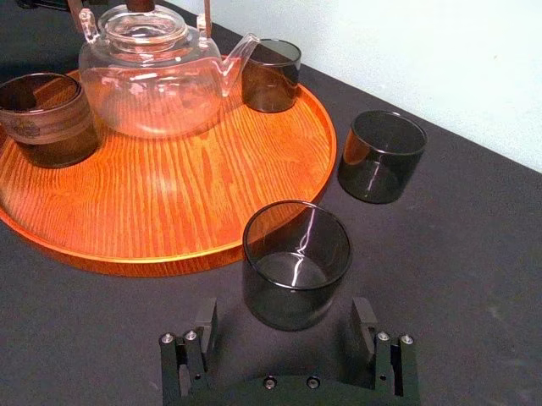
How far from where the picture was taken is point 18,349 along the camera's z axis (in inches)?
7.81

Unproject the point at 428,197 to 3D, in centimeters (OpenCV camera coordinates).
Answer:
(14.7, -1.0, 31.4)

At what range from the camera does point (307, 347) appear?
21.1 cm

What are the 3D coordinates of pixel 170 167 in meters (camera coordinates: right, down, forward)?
(-0.096, -0.038, 0.313)

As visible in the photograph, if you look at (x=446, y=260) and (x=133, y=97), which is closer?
(x=446, y=260)

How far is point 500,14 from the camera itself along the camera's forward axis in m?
0.321

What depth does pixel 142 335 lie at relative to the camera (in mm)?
209

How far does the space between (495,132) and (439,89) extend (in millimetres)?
81

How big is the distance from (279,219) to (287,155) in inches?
4.87

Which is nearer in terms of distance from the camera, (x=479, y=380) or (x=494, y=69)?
(x=479, y=380)

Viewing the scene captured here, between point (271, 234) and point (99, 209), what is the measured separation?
0.480 feet

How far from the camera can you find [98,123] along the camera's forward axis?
0.350 meters

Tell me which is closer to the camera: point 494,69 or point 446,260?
point 446,260

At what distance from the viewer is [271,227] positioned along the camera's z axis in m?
0.233

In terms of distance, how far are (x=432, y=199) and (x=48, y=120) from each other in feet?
1.113

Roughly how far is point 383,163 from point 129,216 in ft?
0.688

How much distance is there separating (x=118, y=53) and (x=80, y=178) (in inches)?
4.54

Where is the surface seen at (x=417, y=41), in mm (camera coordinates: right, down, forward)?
(167, -195, 384)

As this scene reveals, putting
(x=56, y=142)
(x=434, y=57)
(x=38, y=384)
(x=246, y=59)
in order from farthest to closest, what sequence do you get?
1. (x=434, y=57)
2. (x=246, y=59)
3. (x=56, y=142)
4. (x=38, y=384)

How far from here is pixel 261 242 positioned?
0.776ft

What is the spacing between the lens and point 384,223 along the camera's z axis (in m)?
0.288

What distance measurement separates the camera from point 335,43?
45.7 cm

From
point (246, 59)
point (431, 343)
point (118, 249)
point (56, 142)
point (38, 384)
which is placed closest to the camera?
point (38, 384)
